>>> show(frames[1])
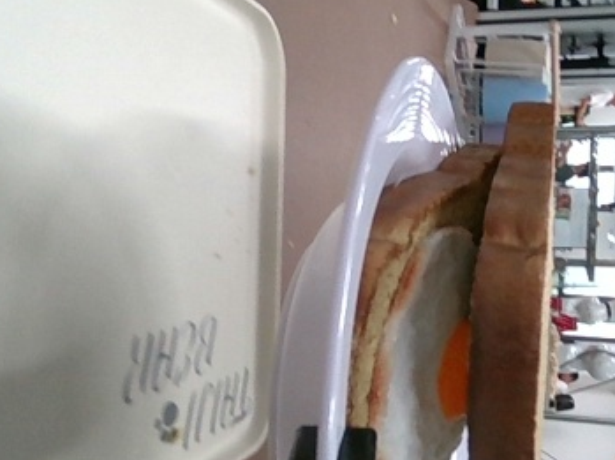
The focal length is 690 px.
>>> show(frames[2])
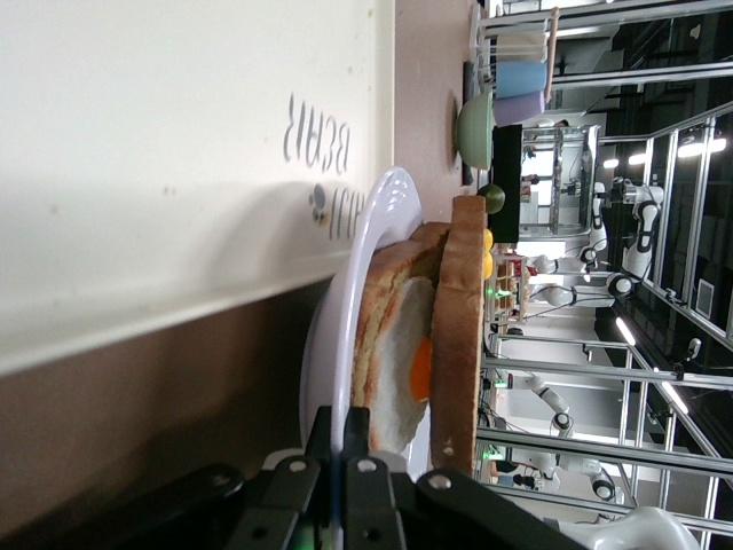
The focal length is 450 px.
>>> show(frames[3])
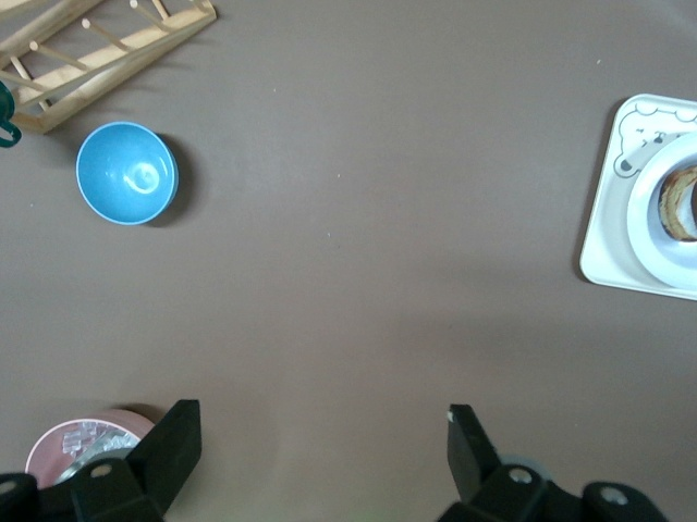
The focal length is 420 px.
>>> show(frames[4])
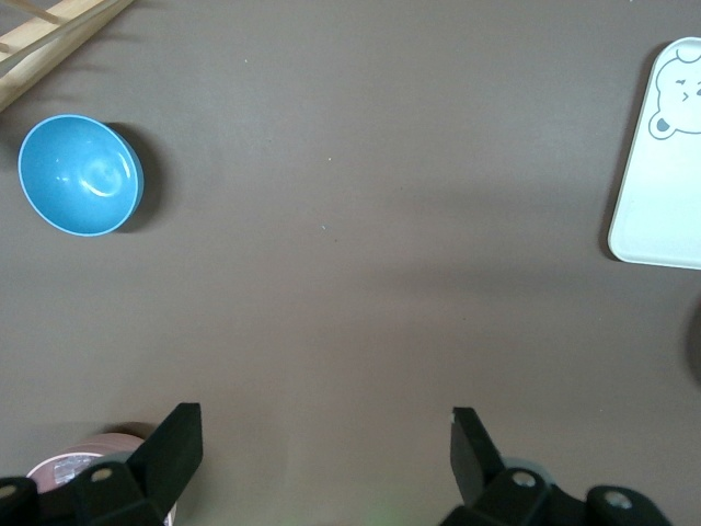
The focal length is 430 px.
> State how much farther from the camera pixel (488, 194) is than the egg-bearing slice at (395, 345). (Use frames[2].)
31.0 inches more distance.
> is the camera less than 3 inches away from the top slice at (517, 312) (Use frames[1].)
no
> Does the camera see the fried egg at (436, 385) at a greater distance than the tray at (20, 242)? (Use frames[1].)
no
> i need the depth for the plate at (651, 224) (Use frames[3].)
Depth: 23.4 inches.
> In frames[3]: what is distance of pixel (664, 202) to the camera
Roughly 22.7 inches.
